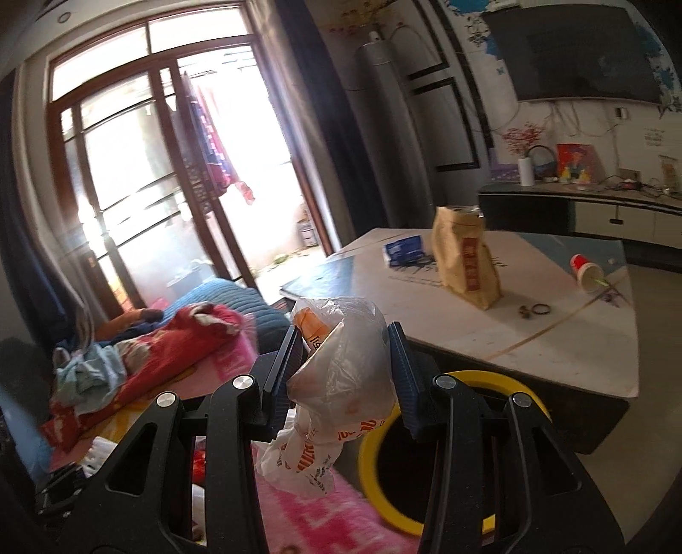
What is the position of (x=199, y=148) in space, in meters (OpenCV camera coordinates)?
(-0.961, -0.840, 1.463)

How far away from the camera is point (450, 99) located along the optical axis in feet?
5.56

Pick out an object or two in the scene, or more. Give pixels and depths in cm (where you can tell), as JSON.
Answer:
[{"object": "low table", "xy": [533, 340], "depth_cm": 44.8}, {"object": "tipped red cup", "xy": [585, 266]}, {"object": "blue packet", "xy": [402, 249], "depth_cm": 100.2}, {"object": "brown paper bag", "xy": [466, 265], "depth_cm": 58.9}]

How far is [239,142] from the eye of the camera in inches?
87.33

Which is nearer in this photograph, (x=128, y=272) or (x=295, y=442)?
(x=295, y=442)

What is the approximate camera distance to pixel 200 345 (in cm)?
55.6

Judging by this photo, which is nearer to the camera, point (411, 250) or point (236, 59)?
point (411, 250)

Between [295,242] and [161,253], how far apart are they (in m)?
1.81

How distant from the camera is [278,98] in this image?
5.513 feet

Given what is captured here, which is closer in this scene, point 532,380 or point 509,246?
point 532,380

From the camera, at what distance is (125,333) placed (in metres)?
0.95

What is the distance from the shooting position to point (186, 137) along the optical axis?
4.574ft

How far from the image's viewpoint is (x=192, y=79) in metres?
1.79

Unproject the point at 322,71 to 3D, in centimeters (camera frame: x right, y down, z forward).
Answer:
(-14.0, -152.8, 158.2)

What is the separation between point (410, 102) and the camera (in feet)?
5.82

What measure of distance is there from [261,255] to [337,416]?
278.0 cm

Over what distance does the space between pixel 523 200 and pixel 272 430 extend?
1823mm

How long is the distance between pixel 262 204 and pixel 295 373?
107.36 inches
